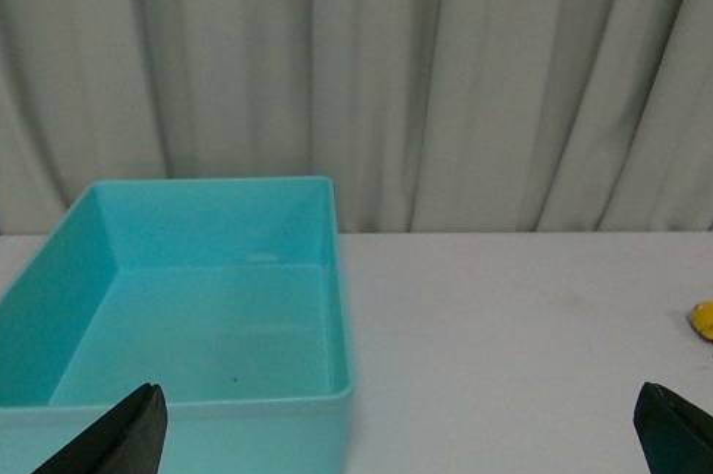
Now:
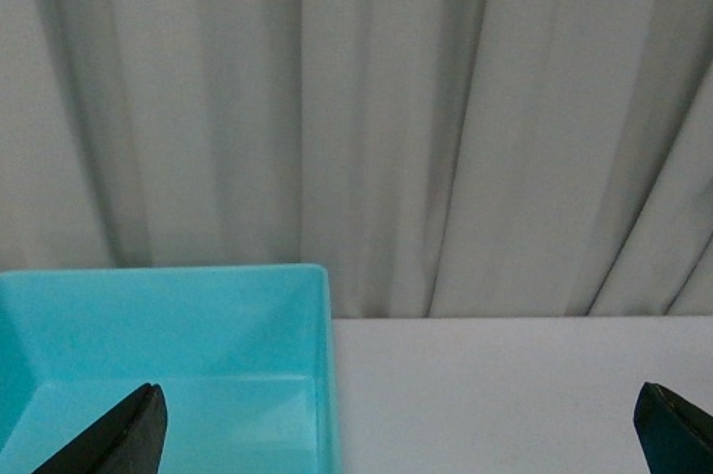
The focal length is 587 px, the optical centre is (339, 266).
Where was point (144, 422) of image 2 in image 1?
on the gripper
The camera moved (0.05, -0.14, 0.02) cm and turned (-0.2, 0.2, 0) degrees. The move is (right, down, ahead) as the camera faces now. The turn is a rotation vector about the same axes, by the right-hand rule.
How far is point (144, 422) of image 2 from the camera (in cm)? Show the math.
Same point in image 1: it moves with the camera, so can't triangulate
Depth ≈ 9.0 cm
